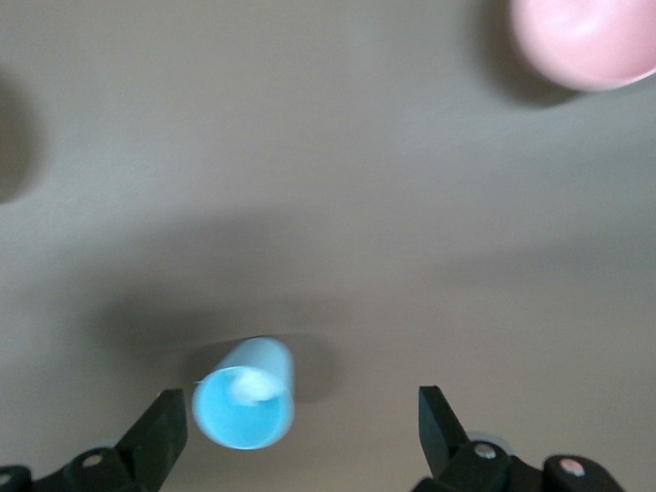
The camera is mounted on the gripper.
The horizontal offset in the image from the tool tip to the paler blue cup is 69 mm left.
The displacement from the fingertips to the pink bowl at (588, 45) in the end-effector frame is 229 mm right, 209 mm up and 189 mm forward.
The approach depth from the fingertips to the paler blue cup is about 191 mm.
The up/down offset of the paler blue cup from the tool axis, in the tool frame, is 111 mm down.
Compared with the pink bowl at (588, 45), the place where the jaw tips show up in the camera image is lower.
